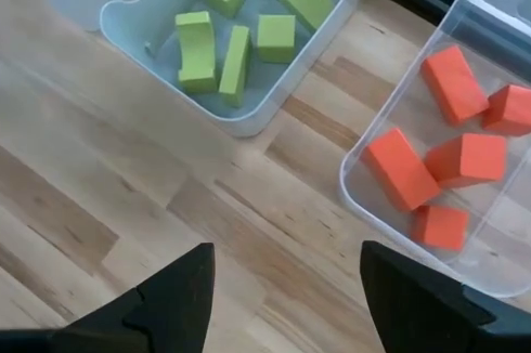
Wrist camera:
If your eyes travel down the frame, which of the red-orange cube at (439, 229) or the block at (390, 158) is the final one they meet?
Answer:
the red-orange cube
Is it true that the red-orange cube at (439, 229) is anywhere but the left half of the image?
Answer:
yes
